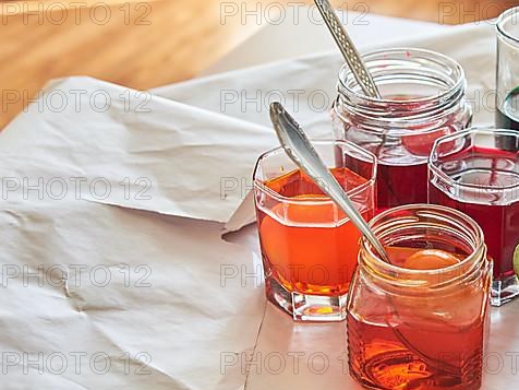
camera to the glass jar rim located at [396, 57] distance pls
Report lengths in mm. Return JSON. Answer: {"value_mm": 948}
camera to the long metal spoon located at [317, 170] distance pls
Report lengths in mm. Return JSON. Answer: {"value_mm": 798}
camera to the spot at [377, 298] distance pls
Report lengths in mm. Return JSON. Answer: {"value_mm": 789}
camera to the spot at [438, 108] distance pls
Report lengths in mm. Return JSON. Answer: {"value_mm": 874}
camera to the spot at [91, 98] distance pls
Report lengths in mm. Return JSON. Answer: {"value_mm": 1049}
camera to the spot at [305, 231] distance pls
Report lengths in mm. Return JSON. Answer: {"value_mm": 834}
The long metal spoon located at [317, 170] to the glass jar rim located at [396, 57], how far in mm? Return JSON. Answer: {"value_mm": 174}
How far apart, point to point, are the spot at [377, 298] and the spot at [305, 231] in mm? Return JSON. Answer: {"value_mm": 67}
